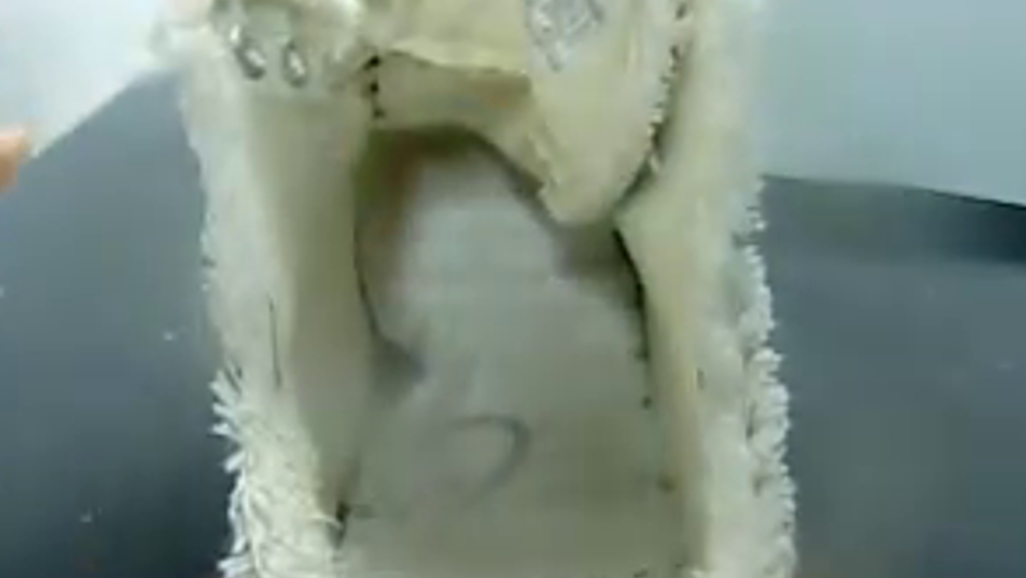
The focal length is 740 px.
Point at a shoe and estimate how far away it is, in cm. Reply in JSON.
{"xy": [505, 530], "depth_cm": 12.1}
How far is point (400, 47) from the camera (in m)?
0.150
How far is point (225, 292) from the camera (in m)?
0.098
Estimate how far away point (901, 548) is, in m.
0.144
